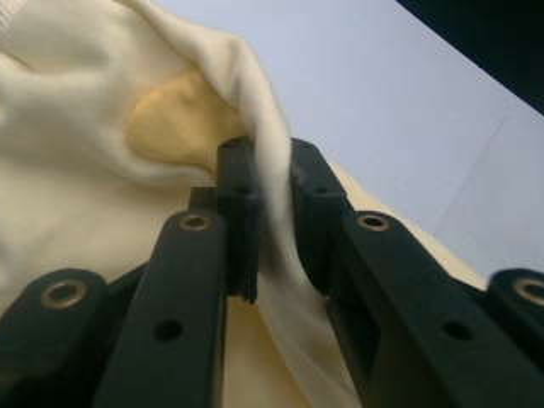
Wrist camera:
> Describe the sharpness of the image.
Somewhat soft and grainy.
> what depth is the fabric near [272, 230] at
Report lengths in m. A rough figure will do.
around 0.10 meters
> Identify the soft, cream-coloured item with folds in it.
It is a piece of cloth, possibly a garment, with a yellower patch on it.
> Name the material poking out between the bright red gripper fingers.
The gripper fingers are black, not red; cloth is between them.
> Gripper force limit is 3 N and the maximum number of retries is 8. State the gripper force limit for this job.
3 N
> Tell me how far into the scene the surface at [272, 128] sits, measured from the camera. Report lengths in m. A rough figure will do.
around 0.11 meters
